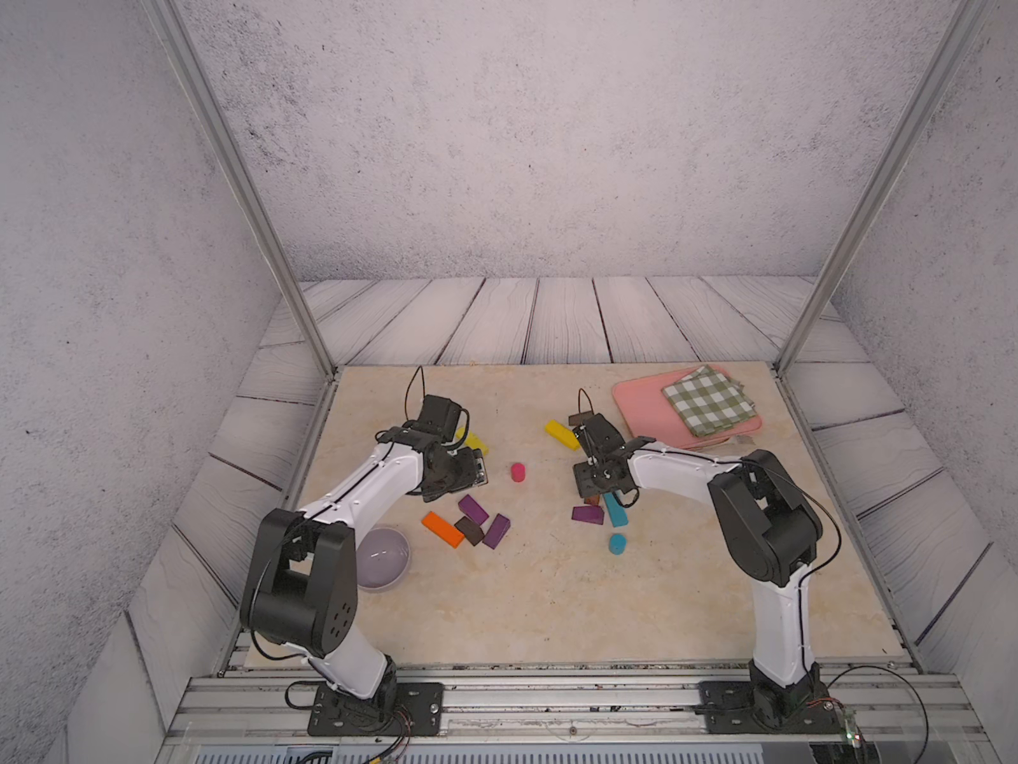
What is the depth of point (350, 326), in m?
1.179
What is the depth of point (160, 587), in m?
0.712
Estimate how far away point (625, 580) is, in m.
0.885
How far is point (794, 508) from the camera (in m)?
0.554
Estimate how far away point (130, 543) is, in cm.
65.2
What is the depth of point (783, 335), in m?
1.202
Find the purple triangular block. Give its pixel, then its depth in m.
(471, 508), 0.973 m
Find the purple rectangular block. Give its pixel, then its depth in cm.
(499, 529), 93.6 cm
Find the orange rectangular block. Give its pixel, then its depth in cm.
(432, 521), 96.0 cm
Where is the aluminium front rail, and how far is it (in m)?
(897, 710), 0.755 m
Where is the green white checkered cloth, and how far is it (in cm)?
(710, 402), 113.9 cm
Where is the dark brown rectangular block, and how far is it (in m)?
(471, 532), 0.932 m
